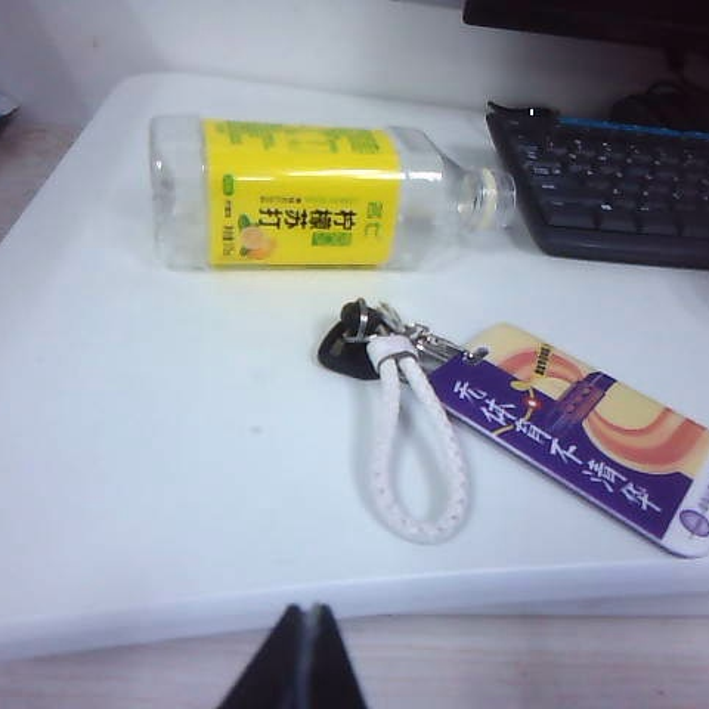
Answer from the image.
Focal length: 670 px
Measured at the fingertips, my distance to the yellow-labelled bottle at (313, 194) is 22.3 cm.
